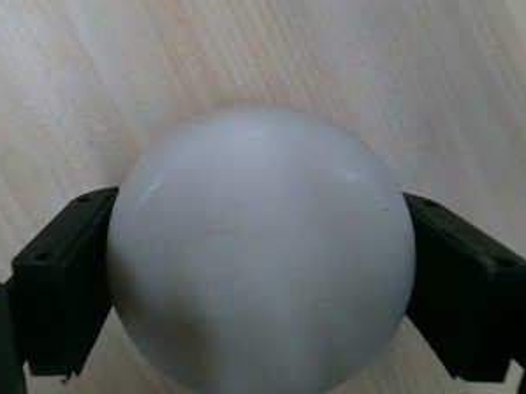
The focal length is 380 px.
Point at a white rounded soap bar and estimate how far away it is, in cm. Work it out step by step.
Position in the image: (261, 255)
Edges: (108, 249), (414, 249)
Apparent span = 414 - 108 = 306 px
Real span ≈ 6.0 cm
Depth = focal length · real span / apparent span = 380 · 6.0 / 306 = 7.5 cm
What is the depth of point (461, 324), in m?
0.069
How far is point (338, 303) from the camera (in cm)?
7.0
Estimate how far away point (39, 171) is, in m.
0.112
